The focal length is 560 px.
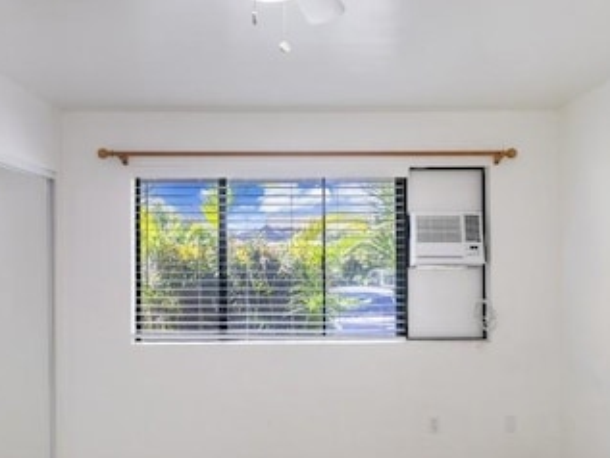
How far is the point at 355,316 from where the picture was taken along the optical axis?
380 centimetres

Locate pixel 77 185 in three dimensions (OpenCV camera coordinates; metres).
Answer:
(-1.50, -0.27, 3.72)

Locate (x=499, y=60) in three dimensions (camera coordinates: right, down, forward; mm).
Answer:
(969, -828, 2891)

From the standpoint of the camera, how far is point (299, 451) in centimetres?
360

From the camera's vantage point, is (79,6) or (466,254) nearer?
(79,6)

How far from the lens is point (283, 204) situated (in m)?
3.82

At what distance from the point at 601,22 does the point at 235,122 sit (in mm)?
2176

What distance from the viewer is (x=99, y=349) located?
3.62 m

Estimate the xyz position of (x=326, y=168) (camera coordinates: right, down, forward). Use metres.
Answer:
(0.14, -0.39, 3.78)

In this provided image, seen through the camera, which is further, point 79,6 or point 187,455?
point 187,455

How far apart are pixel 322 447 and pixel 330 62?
2397 mm

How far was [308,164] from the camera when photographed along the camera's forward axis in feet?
12.4

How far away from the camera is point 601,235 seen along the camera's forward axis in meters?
3.28

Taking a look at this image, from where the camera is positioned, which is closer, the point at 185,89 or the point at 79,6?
the point at 79,6

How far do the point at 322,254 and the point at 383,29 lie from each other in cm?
170

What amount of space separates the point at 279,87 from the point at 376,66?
0.61m

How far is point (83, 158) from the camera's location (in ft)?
12.3

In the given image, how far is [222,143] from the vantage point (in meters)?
3.77

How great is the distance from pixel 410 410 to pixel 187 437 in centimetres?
150

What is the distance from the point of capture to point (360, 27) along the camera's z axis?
244cm

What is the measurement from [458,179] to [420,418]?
1.63 m
